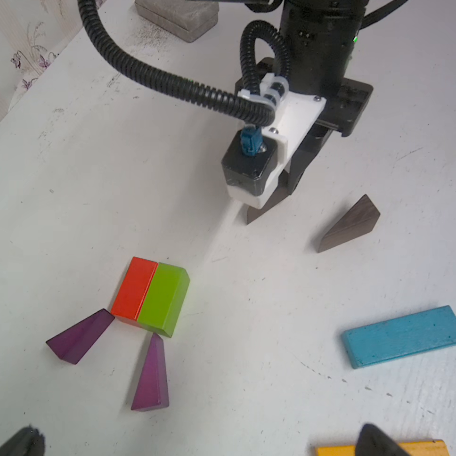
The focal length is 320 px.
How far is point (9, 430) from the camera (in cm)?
30.6
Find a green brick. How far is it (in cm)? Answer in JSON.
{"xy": [164, 298], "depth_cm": 30.2}
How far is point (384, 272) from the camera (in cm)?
30.3
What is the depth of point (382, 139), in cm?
36.8
